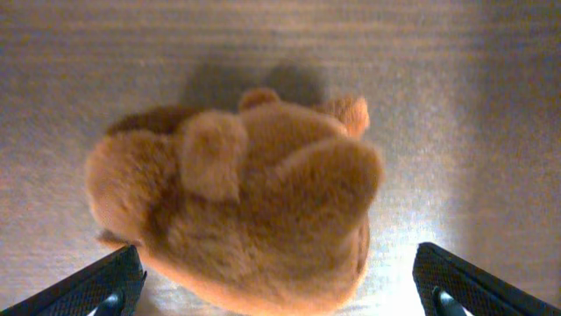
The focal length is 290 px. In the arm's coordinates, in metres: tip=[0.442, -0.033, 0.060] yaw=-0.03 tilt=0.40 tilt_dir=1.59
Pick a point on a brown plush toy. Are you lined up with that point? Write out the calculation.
Brown plush toy: pixel (237, 192)
Where the gripper would land: (278, 259)
Offset right in the image ~ -0.013 m
Offset up in the image ~ 0.024 m
Image right, in the arm's axes = (cos(yaw), sin(yaw)) = (cos(-0.03), sin(-0.03)) = (1.000, -0.030)
Image up, in the arm's axes = (-sin(yaw), cos(yaw)) = (0.030, 1.000)
Move = offset right * image right + offset up * image up = -0.013 * (1.000, -0.030) + 0.024 * (0.030, 1.000) = (-0.012, 0.024) m
Target = tip + move = (0.442, -0.033) + (-0.012, 0.024) = (0.430, -0.009) m
Distance to move = sqrt((-0.012)**2 + 0.024**2) = 0.027 m
Lined up (within 0.02 m)? 0.027 >= 0.02, so no
